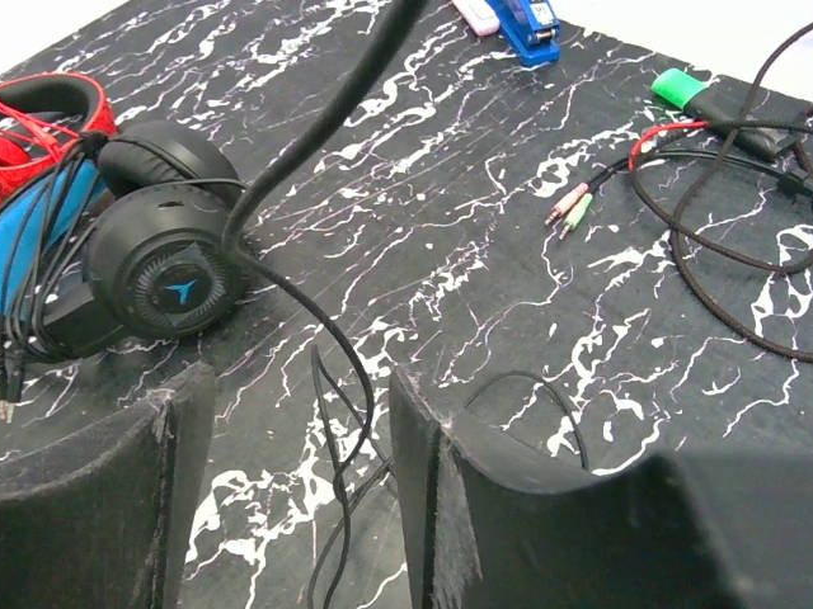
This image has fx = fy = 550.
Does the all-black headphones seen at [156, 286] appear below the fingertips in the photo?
No.
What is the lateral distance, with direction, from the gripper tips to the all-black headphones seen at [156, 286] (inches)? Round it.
Left: 4 in.
